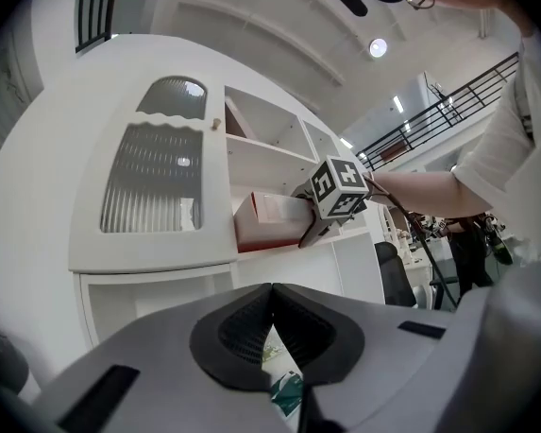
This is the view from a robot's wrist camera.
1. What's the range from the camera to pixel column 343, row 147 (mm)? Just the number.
1541
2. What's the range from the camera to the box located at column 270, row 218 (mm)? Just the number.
239
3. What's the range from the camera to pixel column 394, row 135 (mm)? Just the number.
4127
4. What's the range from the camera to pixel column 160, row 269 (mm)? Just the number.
178
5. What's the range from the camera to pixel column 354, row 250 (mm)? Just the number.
673
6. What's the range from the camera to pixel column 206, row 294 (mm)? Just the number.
391
